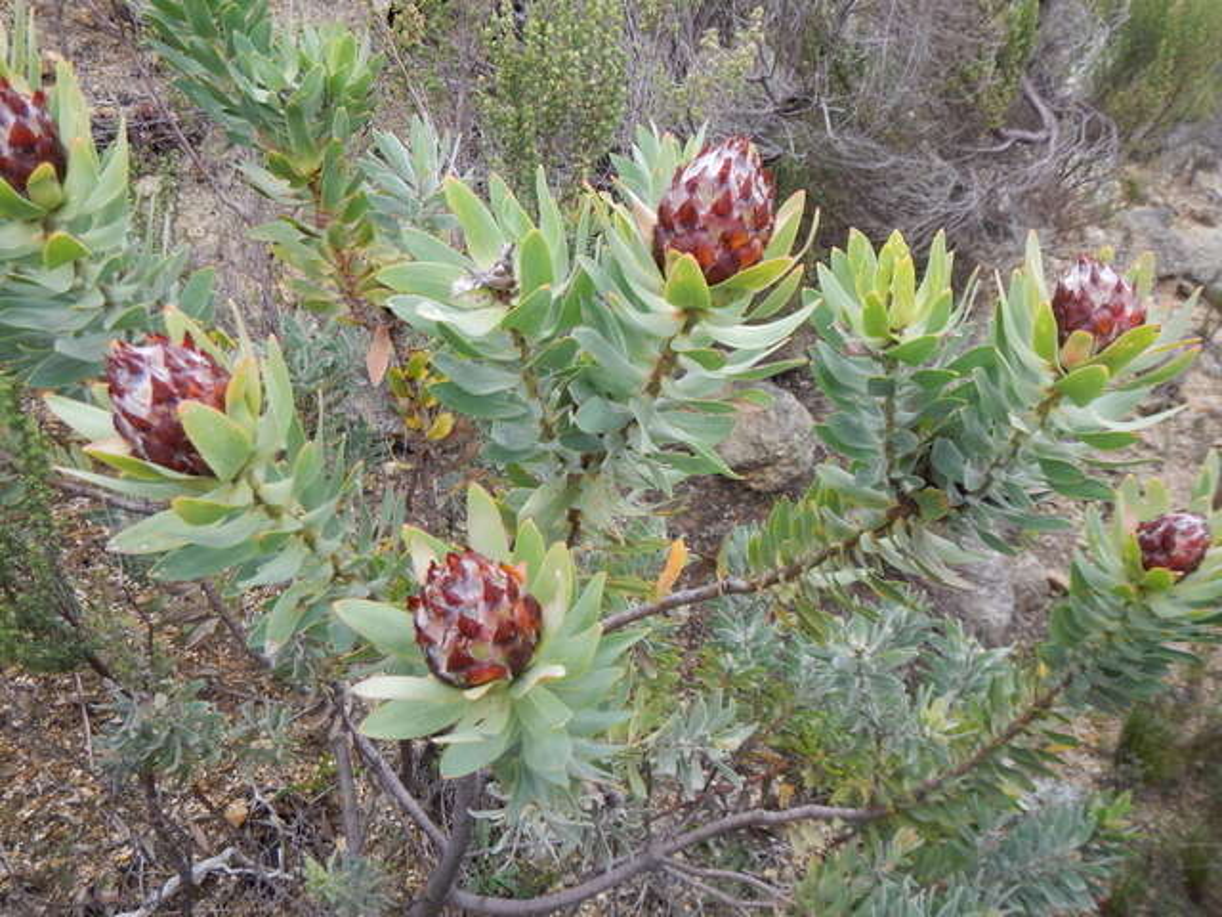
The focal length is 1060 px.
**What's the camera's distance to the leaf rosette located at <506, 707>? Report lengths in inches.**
About 19.6 inches.

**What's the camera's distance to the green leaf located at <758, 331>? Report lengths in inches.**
About 19.6 inches.

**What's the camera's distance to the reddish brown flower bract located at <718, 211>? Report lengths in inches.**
About 18.6 inches.

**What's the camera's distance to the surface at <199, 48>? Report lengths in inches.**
About 28.3 inches.

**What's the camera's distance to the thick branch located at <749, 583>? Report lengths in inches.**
About 27.7 inches.

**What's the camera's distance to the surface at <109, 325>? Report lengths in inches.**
About 22.3 inches.

